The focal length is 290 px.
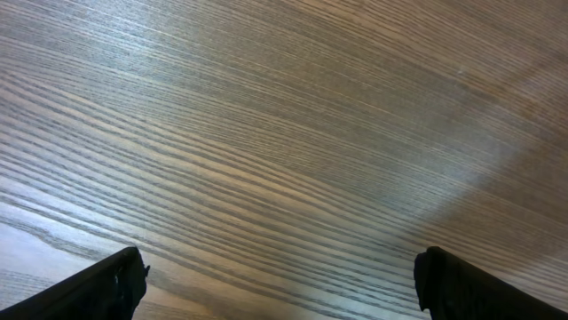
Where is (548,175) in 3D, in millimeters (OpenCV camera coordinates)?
(257, 14, 277)

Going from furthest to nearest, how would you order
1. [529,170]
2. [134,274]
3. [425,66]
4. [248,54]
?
[529,170]
[425,66]
[248,54]
[134,274]

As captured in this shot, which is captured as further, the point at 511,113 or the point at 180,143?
the point at 511,113

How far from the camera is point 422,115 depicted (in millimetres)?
249

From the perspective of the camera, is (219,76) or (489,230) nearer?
(219,76)

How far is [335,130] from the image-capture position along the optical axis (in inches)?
9.51

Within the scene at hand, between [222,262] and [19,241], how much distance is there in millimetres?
159

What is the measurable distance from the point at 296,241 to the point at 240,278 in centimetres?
5.9

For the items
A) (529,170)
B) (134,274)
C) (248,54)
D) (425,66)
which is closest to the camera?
(134,274)

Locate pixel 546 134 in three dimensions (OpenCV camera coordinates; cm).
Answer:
(24.6, -2.5, 26.9)

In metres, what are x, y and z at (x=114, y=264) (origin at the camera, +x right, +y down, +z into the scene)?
(-0.048, 0.029, 0.080)

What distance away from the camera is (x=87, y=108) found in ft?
0.702

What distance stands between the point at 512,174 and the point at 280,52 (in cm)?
24.6

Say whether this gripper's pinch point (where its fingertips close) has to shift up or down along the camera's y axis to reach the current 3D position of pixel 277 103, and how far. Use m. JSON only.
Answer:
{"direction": "up", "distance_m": 0.080}

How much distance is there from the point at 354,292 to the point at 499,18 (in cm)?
27.3

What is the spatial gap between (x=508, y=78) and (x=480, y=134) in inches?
2.14

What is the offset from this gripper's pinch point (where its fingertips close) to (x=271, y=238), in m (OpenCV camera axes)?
(-0.011, 0.034, 0.156)

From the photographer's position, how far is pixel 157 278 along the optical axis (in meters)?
0.244

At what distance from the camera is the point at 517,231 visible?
284 millimetres

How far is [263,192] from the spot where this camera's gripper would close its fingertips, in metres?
0.149

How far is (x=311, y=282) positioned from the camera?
0.865 feet

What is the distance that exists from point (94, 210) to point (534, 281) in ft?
1.401

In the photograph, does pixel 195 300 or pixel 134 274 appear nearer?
pixel 134 274

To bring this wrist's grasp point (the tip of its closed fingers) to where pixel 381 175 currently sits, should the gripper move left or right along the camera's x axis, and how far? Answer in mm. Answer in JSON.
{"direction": "right", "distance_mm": 86}

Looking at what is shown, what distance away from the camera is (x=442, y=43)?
0.790 feet

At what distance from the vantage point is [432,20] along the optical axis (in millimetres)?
236

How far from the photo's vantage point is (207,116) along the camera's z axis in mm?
226
